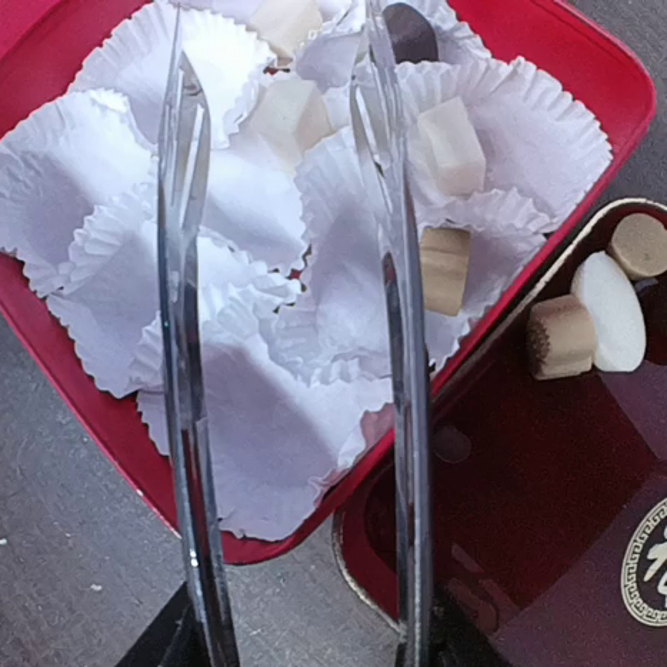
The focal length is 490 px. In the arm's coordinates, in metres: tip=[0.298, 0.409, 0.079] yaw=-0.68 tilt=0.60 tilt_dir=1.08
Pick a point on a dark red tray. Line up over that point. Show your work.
Dark red tray: pixel (573, 457)
Going straight down, the gripper lands at: (329, 548)
Offset right in the image ≈ 0.083 m
Offset up in the image ≈ 0.022 m
Image right, in the arm's axes = (cos(yaw), sin(yaw)) = (cos(-0.68), sin(-0.68)) = (0.778, -0.629)
Image up, in the arm's axes = (-sin(yaw), cos(yaw)) = (0.629, 0.778)
Move = offset right × image right + offset up × image up = 0.083 × (0.778, -0.629) + 0.022 × (0.629, 0.778) = (0.078, -0.035) m
New position = tip + move = (0.298, 0.409) + (0.078, -0.035) = (0.376, 0.374) m
Distance to move = √(0.078² + (-0.035)²) = 0.085 m
Lined up already (within 0.02 m)? 0.085 ≥ 0.02, so no
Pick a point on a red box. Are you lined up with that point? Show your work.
Red box: pixel (544, 32)
Going straight down, the gripper lands at: (329, 548)
Offset right in the image ≈ 0.079 m
Offset up in the image ≈ 0.158 m
Image right, in the arm's axes = (cos(yaw), sin(yaw)) = (cos(-0.68), sin(-0.68)) = (0.778, -0.629)
Image up, in the arm's axes = (-sin(yaw), cos(yaw)) = (0.629, 0.778)
Move = offset right × image right + offset up × image up = 0.079 × (0.778, -0.629) + 0.158 × (0.629, 0.778) = (0.161, 0.073) m
New position = tip + move = (0.298, 0.409) + (0.161, 0.073) = (0.459, 0.482) m
Distance to move = √(0.161² + 0.073²) = 0.177 m
Lined up (within 0.02 m)? 0.177 ≥ 0.02, so no
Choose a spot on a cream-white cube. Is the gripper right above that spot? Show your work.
Cream-white cube: pixel (449, 142)
Going straight down, the gripper lands at: (329, 548)
Offset right in the image ≈ 0.042 m
Offset up in the image ≈ 0.121 m
Image right, in the arm's axes = (cos(yaw), sin(yaw)) = (cos(-0.68), sin(-0.68)) = (0.778, -0.629)
Image up, in the arm's axes = (-sin(yaw), cos(yaw)) = (0.629, 0.778)
Move = offset right × image right + offset up × image up = 0.042 × (0.778, -0.629) + 0.121 × (0.629, 0.778) = (0.109, 0.068) m
New position = tip + move = (0.298, 0.409) + (0.109, 0.068) = (0.407, 0.477) m
Distance to move = √(0.109² + 0.068²) = 0.128 m
Lined up (within 0.02 m)? 0.128 ≥ 0.02, so no
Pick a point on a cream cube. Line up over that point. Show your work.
Cream cube: pixel (290, 120)
Going straight down, the gripper lands at: (329, 548)
Offset right in the image ≈ -0.009 m
Offset up in the image ≈ 0.137 m
Image right, in the arm's axes = (cos(yaw), sin(yaw)) = (cos(-0.68), sin(-0.68)) = (0.778, -0.629)
Image up, in the arm's axes = (-sin(yaw), cos(yaw)) = (0.629, 0.778)
Move = offset right × image right + offset up × image up = -0.009 × (0.778, -0.629) + 0.137 × (0.629, 0.778) = (0.079, 0.112) m
New position = tip + move = (0.298, 0.409) + (0.079, 0.112) = (0.377, 0.521) m
Distance to move = √(0.079² + 0.112²) = 0.137 m
Lined up already (within 0.02 m)? 0.137 ≥ 0.02, so no
